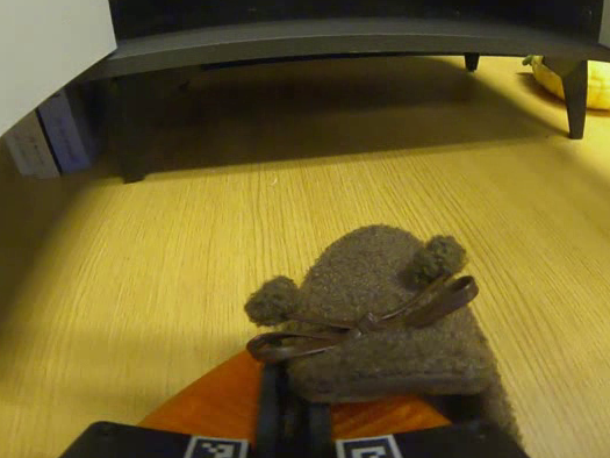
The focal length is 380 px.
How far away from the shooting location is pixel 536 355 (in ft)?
0.56

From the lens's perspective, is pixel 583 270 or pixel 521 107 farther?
pixel 521 107

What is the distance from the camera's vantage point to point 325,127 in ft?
1.20

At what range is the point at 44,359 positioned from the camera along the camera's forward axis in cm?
17.8

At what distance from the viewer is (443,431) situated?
0.249ft

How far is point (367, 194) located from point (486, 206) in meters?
0.10

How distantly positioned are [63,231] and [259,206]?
0.17 m

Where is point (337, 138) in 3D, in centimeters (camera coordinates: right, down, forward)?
(3.2, -9.8, 34.7)

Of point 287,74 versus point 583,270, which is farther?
point 287,74

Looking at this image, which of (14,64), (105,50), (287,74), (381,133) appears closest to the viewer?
(14,64)

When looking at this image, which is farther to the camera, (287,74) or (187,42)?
(287,74)

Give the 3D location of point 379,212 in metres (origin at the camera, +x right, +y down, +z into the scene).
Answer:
(0.055, -0.013, 0.271)

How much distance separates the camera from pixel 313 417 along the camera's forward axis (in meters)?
0.09

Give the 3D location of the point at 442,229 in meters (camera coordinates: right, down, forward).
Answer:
(0.097, 0.003, 0.253)

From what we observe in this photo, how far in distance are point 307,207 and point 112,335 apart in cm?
17.2

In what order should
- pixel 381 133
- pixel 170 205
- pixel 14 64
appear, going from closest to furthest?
1. pixel 14 64
2. pixel 170 205
3. pixel 381 133

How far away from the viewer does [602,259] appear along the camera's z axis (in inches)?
8.35

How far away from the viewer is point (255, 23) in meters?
0.27

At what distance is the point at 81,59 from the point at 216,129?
0.658ft

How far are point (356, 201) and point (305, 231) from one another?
5.1 centimetres

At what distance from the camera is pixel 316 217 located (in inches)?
10.61

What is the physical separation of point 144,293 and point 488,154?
1.047 ft

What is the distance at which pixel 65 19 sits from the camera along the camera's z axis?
0.15 metres
